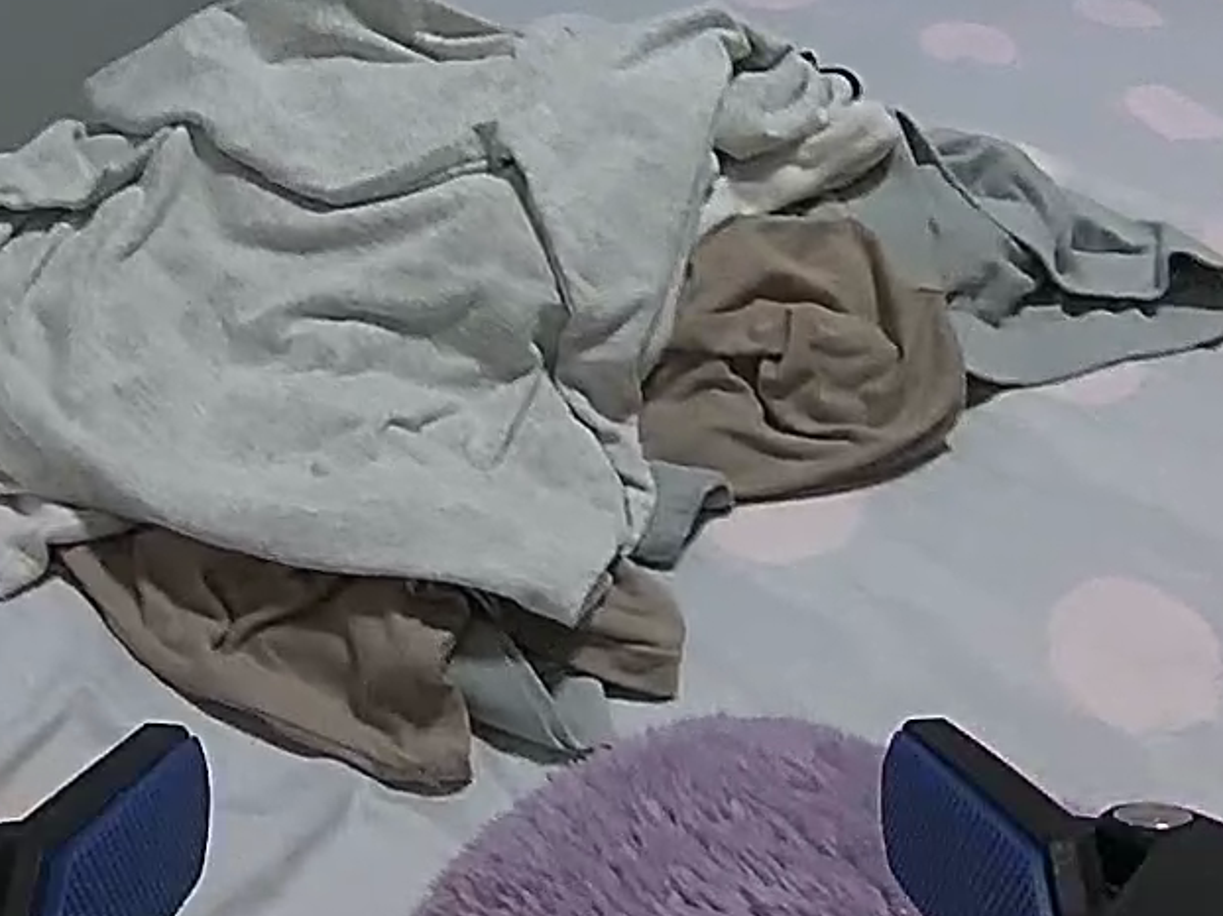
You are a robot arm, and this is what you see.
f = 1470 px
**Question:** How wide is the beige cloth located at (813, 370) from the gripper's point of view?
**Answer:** about 11.9 cm

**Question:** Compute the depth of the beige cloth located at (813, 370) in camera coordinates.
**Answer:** about 54.5 cm

